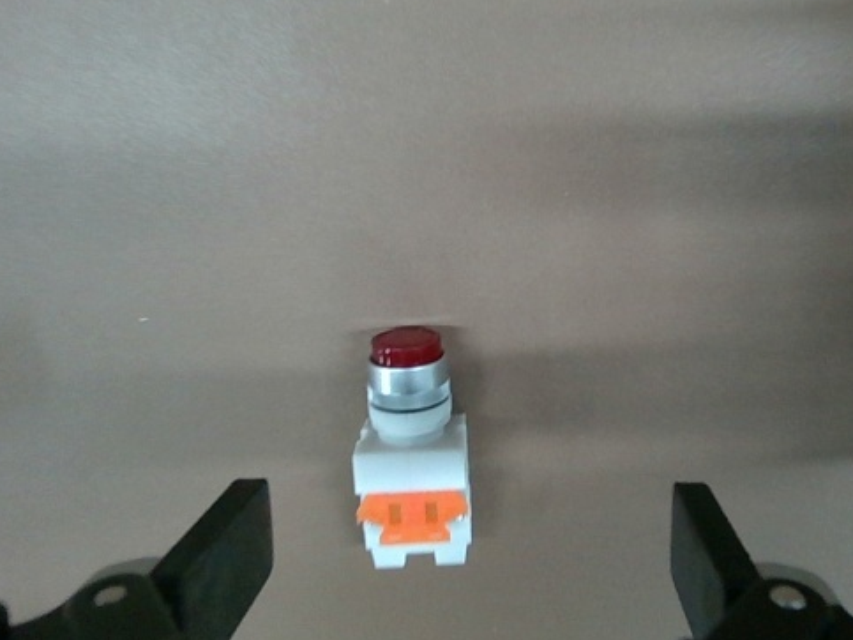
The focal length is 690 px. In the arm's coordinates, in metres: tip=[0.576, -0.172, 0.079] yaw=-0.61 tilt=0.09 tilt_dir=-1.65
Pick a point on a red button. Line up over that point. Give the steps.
Red button: at (412, 449)
Going straight down, the gripper lands at: (474, 392)
Error right in the picture: about -0.020 m
Error up in the picture: about -0.009 m
Picture right, in the arm's axes = (cos(yaw), sin(yaw)) = (cos(-0.61), sin(-0.61)) = (0.820, -0.573)
Picture up, in the arm's axes = (-sin(yaw), cos(yaw)) = (0.573, 0.820)
Move = error right * picture right + error up * picture up = -0.020 * (0.820, -0.573) + (-0.009) * (0.573, 0.820) = (-0.022, 0.004) m
New position = tip + move = (0.576, -0.172) + (-0.022, 0.004) = (0.554, -0.168) m
Length of the move = sqrt((-0.022)^2 + 0.004^2) = 0.022 m
Already lined up (within 0.02 m)? 0.022 >= 0.02, so no
